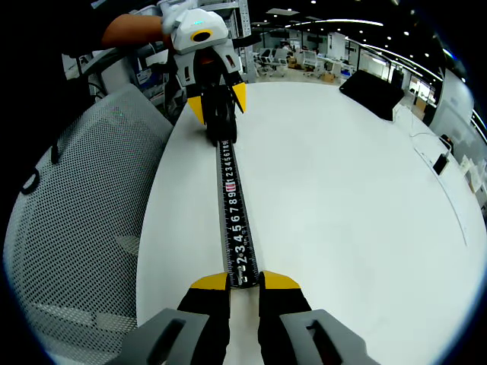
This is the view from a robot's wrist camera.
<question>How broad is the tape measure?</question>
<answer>approx. 2.4 cm</answer>
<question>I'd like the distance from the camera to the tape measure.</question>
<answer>approx. 11.6 cm</answer>
